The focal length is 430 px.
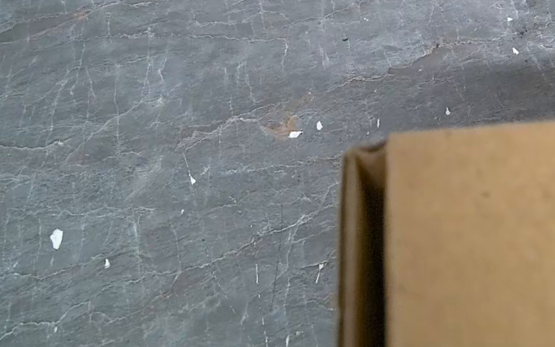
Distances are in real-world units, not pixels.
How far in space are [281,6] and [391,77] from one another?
0.097 metres

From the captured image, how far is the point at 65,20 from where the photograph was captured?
347 mm

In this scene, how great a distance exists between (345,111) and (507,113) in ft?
0.297

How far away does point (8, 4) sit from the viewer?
1.221 feet

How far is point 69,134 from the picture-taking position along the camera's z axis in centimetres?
29.6

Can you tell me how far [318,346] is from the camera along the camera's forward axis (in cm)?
19.5

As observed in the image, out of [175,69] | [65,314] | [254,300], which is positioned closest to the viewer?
[254,300]

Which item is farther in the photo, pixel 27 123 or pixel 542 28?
pixel 27 123

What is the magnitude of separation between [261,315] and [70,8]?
0.259m

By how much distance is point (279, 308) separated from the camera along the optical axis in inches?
8.22

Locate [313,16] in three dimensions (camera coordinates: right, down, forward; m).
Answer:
(0.025, -0.097, 0.284)

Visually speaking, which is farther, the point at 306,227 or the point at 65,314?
the point at 65,314

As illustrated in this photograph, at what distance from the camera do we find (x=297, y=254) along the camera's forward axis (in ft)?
0.712

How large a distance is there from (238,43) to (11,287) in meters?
0.168

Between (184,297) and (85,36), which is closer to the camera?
(184,297)

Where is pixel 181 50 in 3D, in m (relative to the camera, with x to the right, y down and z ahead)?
(-0.057, -0.074, 0.302)

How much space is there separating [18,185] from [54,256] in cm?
5.2

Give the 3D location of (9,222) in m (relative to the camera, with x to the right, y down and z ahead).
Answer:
(-0.133, 0.024, 0.278)

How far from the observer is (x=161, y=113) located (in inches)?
11.14

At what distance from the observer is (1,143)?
1.011 feet

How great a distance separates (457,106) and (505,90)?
0.030 meters

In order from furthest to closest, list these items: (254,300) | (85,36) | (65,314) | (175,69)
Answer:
(85,36), (175,69), (65,314), (254,300)

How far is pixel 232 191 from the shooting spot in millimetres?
244
